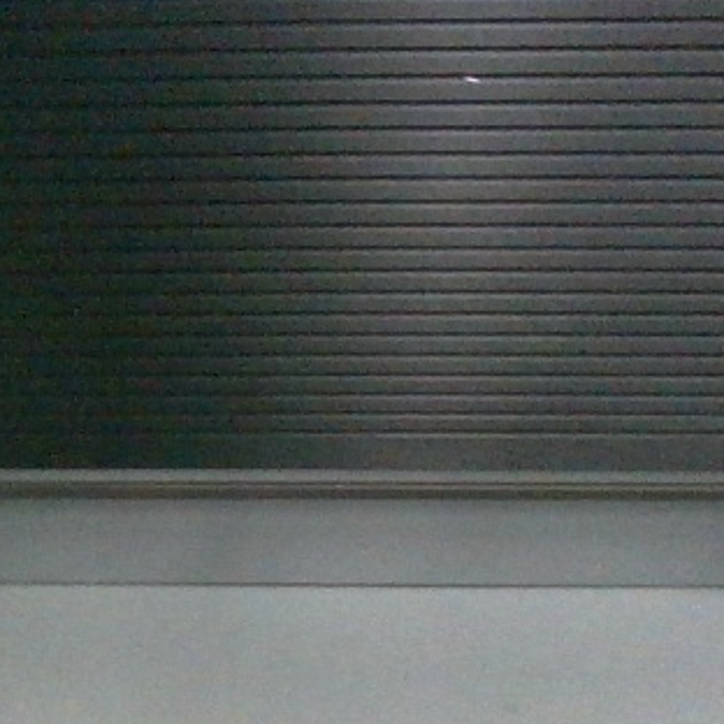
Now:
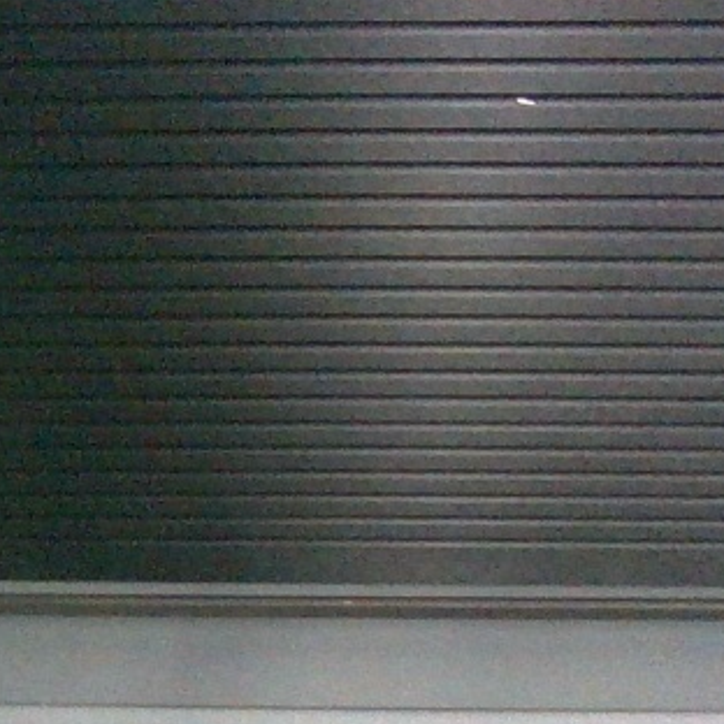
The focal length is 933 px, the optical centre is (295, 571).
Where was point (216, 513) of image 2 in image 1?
[233, 410]
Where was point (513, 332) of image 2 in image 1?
[471, 258]
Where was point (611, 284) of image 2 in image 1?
[547, 218]
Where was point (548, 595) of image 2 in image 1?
[503, 479]
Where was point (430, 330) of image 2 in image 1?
[405, 256]
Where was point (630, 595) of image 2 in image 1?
[569, 479]
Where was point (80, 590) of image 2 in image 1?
[120, 477]
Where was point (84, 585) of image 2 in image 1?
[123, 473]
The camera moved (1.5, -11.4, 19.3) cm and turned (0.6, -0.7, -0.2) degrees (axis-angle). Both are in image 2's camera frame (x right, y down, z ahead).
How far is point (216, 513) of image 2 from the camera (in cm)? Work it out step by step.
Same point in image 1: (233, 410)
Lens distortion: small
With the camera's turn undone = (233, 410) rotated by (-0.6, 0.7, 0.2) degrees = (245, 420)
Shift in y = 420 - 513 = -93 px
Pixels from centre = 420 - 571 = -151 px
Depth = (focal length * move down - pixels from centre * move ahead) / shift = (933 * (-11.4) - (-151) * 19.3) / (-93) = (-10636.2 - (-2914.3)) / (-93) = -7721.9 / (-93) = 83.0 cm
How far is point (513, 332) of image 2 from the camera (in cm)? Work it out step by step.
Same point in image 1: (471, 258)
Lens distortion: small
With the camera's turn undone = (471, 258) rotated by (-0.6, 0.7, 0.2) degrees = (483, 269)
Shift in y = 269 - 332 = -63 px
Pixels from centre = 269 - 571 = -302 px
Depth = (focal length * move down - pixels from centre * move ahead) / shift = (933 * (-11.4) - (-302) * 19.3) / (-63) = (-10636.2 - (-5828.6)) / (-63) = -4807.6 / (-63) = 76.3 cm
